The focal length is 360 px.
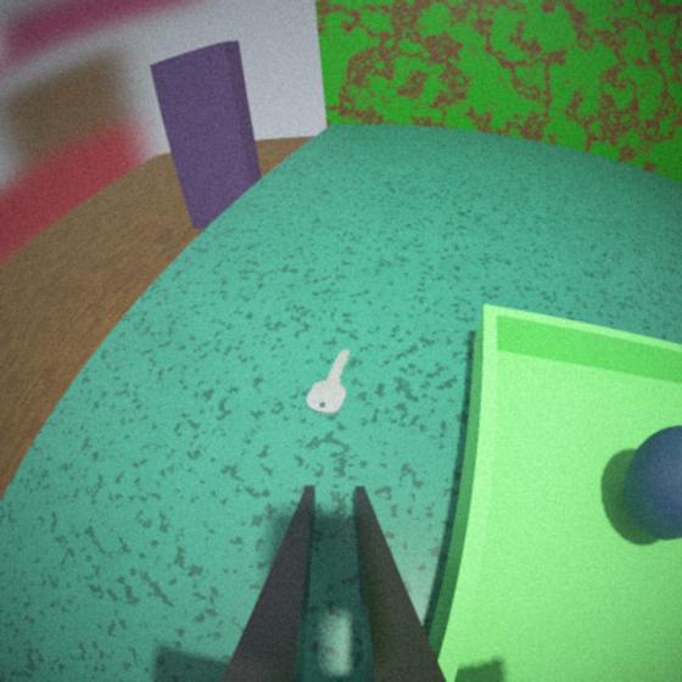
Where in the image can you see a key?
(330, 389)

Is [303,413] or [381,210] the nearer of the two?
[303,413]

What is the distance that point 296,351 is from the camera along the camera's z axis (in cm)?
23.0

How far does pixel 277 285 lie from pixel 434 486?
0.639 ft

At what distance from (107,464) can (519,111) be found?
885 millimetres

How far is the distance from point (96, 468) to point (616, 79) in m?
1.019

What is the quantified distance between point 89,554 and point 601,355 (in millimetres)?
327

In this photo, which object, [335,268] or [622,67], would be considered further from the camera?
[622,67]

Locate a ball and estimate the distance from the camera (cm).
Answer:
[655, 485], 10.0 cm

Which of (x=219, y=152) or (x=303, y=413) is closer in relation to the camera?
(x=303, y=413)

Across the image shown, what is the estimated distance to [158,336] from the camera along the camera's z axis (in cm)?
25.0

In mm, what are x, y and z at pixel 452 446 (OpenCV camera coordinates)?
(58, 55, 174)

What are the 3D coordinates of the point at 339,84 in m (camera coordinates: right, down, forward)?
(-0.004, -0.576, 0.654)

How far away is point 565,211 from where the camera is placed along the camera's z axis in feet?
1.193

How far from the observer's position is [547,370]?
0.198m

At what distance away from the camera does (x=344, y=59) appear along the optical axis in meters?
0.606

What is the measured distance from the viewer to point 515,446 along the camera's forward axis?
16.6cm

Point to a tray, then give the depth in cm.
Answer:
(559, 510), 13.8 cm

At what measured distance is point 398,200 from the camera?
38.4cm

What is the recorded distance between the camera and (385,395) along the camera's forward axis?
7.91 inches
